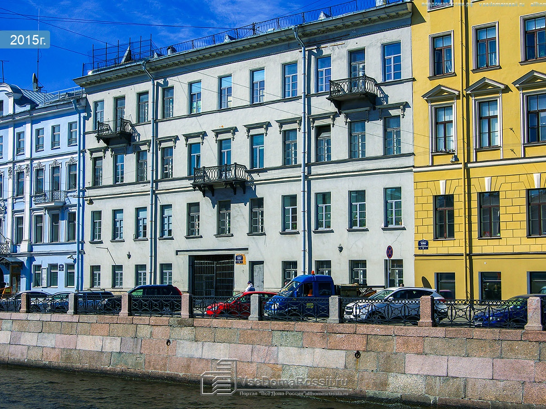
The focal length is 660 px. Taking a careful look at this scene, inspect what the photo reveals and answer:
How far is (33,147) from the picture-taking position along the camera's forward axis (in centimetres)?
4224

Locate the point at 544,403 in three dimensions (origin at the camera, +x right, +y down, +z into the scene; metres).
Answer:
(6.15, 4.52, 14.89)

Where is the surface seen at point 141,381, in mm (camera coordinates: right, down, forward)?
(-4233, 5681, 21131)

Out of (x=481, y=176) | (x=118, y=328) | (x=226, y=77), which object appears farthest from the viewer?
(x=226, y=77)

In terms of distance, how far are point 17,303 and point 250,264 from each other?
1109 cm

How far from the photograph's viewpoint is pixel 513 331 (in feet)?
51.3

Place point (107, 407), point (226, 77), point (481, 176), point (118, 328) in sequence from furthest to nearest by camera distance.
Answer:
1. point (226, 77)
2. point (481, 176)
3. point (118, 328)
4. point (107, 407)

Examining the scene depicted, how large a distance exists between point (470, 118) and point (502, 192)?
3279mm

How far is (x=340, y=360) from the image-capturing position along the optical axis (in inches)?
707

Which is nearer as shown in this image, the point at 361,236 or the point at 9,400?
the point at 9,400

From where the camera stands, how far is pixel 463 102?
26973 mm

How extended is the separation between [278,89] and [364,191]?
693cm

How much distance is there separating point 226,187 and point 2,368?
45.1 feet

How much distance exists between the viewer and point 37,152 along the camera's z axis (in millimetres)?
42052

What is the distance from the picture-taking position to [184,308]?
21.3 metres

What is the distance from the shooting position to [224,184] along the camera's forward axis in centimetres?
3338

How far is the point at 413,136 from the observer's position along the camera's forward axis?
28288mm

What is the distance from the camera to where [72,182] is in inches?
1572

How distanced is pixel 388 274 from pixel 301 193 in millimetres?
5750

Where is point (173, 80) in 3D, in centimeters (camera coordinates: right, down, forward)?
(-543, -678, 3595)

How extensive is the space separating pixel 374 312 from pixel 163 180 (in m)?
20.0

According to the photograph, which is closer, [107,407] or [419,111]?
[107,407]
